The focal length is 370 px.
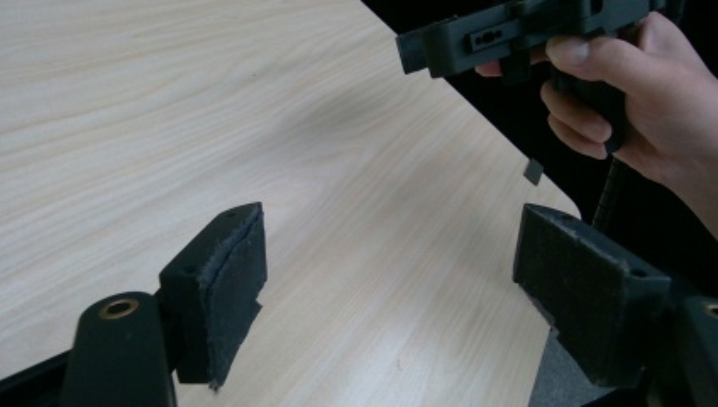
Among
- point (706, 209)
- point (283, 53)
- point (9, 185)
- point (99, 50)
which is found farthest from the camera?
point (283, 53)

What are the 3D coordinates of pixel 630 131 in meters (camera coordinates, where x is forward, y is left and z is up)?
(0.231, -0.172, 0.046)

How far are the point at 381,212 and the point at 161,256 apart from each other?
16.8cm

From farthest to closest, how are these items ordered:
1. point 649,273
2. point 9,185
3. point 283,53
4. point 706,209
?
1. point 283,53
2. point 706,209
3. point 9,185
4. point 649,273

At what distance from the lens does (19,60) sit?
0.24 m

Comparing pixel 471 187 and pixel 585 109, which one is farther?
pixel 471 187

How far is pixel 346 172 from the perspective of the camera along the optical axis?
31.8cm

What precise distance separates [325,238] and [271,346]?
8.6cm

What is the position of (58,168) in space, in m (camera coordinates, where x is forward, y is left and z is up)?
(0.216, 0.179, 0.021)

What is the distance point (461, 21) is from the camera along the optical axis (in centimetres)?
17.4

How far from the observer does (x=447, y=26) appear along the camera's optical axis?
174 millimetres

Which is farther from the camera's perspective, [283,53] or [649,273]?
[283,53]

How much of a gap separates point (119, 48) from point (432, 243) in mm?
295

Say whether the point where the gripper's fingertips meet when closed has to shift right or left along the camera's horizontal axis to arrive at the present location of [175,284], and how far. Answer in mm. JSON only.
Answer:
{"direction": "left", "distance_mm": 42}

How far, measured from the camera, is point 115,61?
27.2cm

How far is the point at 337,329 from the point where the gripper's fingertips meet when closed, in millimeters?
151

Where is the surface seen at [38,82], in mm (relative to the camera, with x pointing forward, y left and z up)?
(238, 209, 79)

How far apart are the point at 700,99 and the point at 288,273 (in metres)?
0.26

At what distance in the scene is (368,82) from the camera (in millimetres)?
404

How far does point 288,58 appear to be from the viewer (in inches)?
14.32

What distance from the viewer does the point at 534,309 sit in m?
0.33

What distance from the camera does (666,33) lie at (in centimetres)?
20.8

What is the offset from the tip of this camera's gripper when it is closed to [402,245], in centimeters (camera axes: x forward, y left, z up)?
(19.1, -2.6, -2.7)

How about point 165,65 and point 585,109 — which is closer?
point 585,109

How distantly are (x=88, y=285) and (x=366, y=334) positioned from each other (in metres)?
0.17

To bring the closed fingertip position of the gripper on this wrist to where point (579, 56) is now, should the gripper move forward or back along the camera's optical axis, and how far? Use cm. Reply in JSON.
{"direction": "forward", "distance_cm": 7.8}

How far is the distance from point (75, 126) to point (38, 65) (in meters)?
0.06
